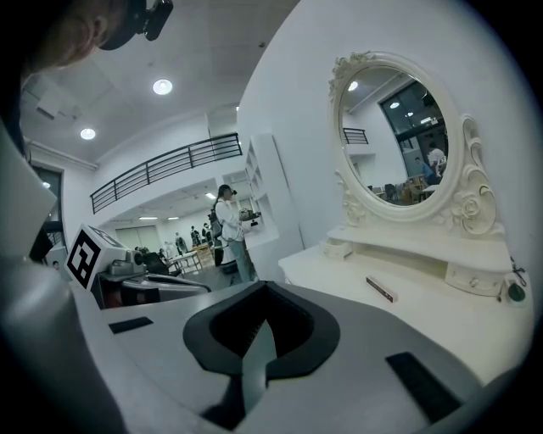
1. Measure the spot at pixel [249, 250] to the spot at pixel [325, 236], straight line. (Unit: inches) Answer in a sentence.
The distance is about 29.4 inches.
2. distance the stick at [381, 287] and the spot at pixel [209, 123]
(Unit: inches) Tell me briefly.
About 204.7 inches, straight-line.
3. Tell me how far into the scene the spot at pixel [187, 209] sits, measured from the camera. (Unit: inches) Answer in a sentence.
The camera is 158.2 inches from the spot at pixel [187, 209].
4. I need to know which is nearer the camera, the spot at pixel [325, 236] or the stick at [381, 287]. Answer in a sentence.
It's the stick at [381, 287].
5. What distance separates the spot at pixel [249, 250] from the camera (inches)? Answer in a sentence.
Its depth is about 50.8 inches.
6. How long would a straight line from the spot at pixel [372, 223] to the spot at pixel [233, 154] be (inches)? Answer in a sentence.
It comes to 154.7 inches.
